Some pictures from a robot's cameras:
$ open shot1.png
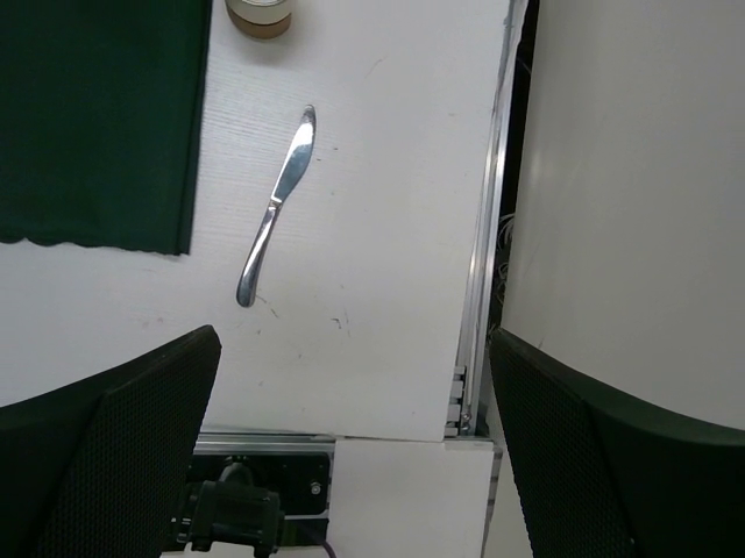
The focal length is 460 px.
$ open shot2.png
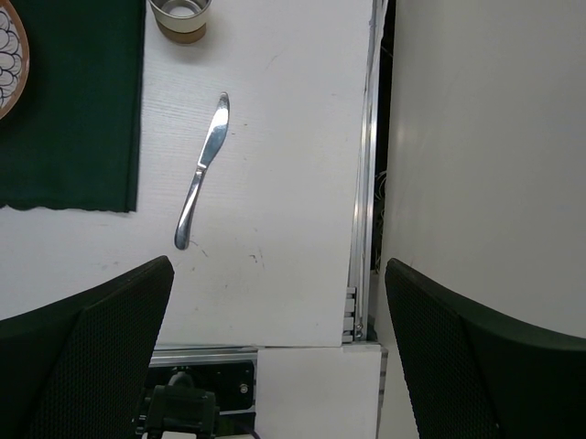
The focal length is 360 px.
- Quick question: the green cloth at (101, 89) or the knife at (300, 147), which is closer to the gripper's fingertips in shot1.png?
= knife
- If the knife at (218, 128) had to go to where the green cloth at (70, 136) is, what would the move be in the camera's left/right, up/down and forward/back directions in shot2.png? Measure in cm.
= 18 left, 2 down, 5 back
